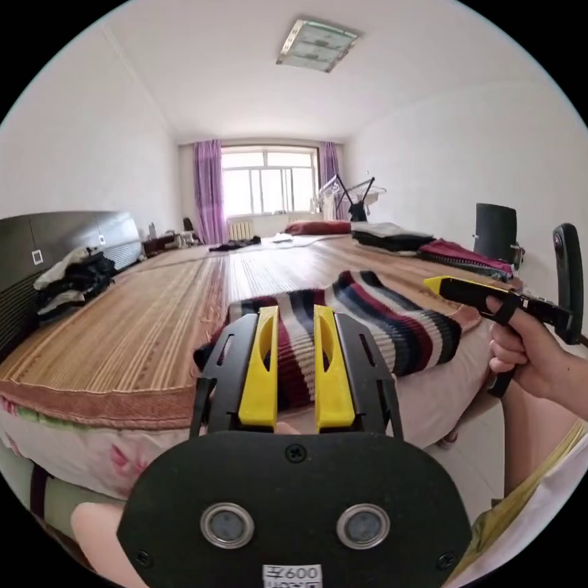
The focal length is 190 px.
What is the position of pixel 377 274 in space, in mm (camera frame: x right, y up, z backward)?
(341, 82, -746)

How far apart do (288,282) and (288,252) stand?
658 millimetres

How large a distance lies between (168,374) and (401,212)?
15.394 feet

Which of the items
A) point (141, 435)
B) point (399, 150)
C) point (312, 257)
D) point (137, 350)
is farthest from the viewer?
point (399, 150)

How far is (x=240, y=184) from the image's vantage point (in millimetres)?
4893

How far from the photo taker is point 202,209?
4.475m

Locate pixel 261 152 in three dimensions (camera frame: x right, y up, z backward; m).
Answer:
(-0.920, 4.164, -4.752)

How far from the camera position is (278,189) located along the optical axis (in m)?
5.324

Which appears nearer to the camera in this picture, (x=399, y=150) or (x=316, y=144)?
(x=399, y=150)

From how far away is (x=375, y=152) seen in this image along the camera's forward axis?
150.53 inches

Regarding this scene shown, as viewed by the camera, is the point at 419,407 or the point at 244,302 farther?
the point at 244,302

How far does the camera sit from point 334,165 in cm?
512.4

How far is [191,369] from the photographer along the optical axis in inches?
12.26

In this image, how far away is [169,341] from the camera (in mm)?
398

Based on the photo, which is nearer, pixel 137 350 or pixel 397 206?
pixel 137 350

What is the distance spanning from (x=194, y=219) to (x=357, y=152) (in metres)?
4.836

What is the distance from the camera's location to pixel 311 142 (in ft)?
15.687

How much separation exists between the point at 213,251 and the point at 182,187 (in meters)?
4.125

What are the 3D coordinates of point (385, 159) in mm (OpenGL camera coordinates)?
(2136, 3169, -3599)

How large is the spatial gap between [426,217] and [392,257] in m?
3.253

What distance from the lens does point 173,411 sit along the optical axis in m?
0.219

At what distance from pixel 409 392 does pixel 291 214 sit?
19.477ft

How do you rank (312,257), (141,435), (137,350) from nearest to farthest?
(141,435) → (137,350) → (312,257)
